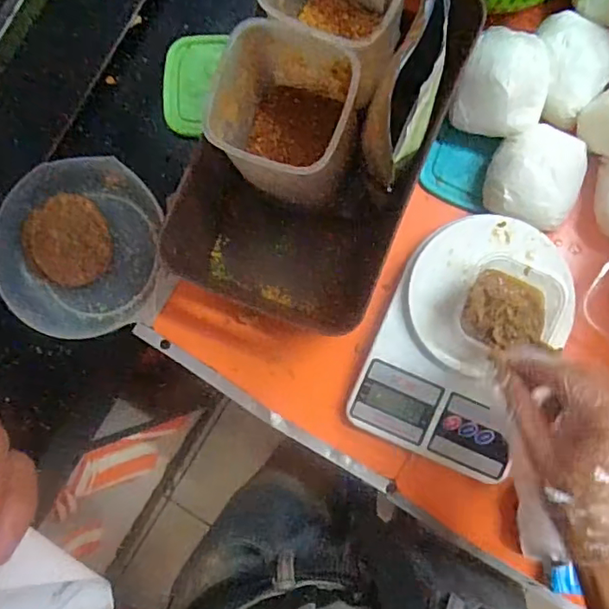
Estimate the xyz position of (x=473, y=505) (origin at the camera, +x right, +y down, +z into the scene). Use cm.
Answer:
(15.1, 17.9, 48.8)

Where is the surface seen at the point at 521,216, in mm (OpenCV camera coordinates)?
(184, -75, 474)

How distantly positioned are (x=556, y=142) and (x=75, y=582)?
465 millimetres

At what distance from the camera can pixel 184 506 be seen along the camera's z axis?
1.338 m

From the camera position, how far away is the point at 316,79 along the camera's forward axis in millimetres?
445

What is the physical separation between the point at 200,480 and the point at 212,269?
953 mm

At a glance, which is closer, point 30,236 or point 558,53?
point 558,53

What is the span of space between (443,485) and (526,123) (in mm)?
322

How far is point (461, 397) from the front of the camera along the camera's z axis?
0.482 metres

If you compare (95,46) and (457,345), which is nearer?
(457,345)

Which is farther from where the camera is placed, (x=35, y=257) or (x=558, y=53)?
(x=35, y=257)

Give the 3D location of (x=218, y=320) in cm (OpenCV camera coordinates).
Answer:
(-7.9, 1.5, 52.6)

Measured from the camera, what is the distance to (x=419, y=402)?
49.0 centimetres

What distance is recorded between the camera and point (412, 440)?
19.43 inches

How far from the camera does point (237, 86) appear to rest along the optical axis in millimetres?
415

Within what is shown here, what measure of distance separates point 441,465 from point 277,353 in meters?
0.180

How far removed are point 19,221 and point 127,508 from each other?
0.880 meters

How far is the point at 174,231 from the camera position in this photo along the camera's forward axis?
20.84 inches

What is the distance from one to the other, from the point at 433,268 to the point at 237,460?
1.019 meters

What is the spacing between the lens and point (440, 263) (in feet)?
1.578

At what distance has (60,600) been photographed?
0.796 feet
